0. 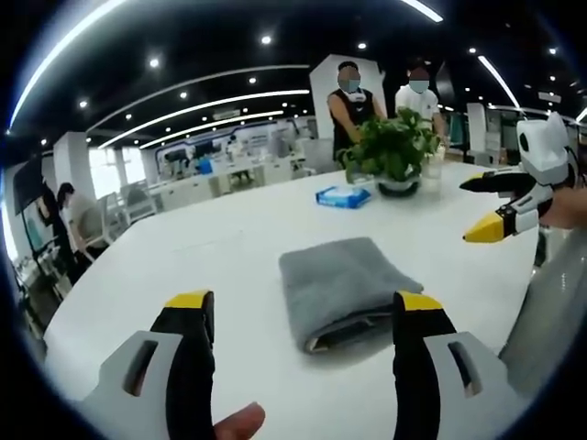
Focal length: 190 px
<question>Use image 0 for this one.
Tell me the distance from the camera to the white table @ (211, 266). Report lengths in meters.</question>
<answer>0.392 m.</answer>
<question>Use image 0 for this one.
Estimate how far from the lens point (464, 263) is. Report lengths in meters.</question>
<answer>0.253 m.</answer>
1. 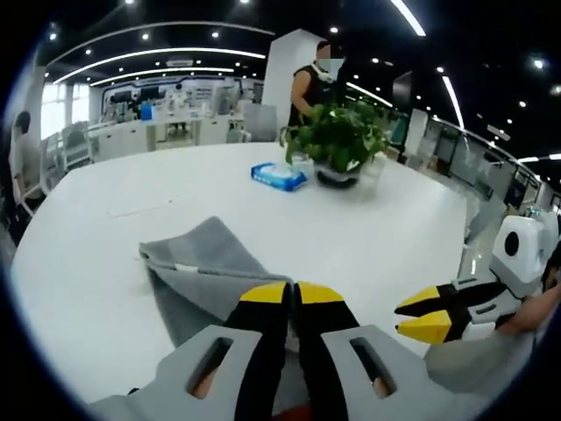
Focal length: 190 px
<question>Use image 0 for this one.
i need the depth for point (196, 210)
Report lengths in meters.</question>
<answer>0.888 m.</answer>
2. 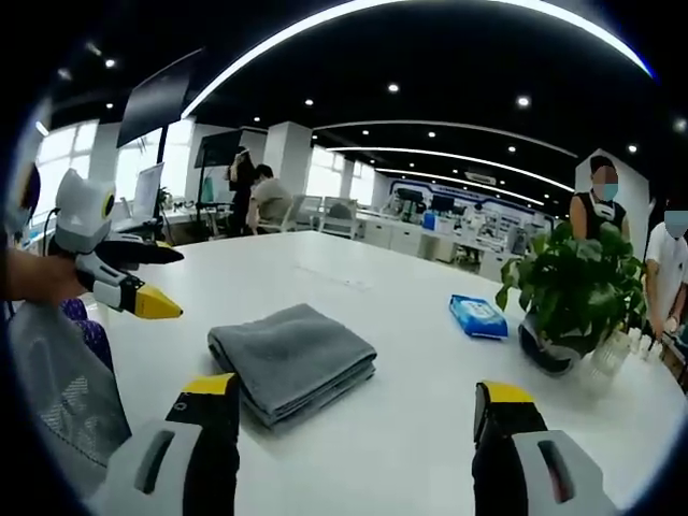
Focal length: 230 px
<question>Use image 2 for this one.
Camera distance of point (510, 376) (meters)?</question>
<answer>0.304 m.</answer>
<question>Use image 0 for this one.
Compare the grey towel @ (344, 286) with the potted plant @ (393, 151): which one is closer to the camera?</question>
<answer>The grey towel.</answer>
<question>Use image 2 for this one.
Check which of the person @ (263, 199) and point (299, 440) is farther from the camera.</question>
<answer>The person @ (263, 199).</answer>
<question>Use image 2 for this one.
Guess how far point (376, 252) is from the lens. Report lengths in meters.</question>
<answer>1.122 m.</answer>
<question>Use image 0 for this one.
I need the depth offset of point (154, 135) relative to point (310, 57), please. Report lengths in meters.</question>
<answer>1.296 m.</answer>
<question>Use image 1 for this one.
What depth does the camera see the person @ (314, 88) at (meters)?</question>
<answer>1.384 m.</answer>
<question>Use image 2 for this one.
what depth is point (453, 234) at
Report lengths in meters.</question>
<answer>3.055 m.</answer>
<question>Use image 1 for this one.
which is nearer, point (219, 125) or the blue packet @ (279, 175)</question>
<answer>The blue packet @ (279, 175).</answer>
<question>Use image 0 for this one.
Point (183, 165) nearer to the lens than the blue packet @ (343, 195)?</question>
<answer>No.</answer>
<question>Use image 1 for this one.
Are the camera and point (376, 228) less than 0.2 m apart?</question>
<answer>No.</answer>
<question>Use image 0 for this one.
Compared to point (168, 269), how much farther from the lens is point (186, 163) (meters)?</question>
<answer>4.547 m.</answer>
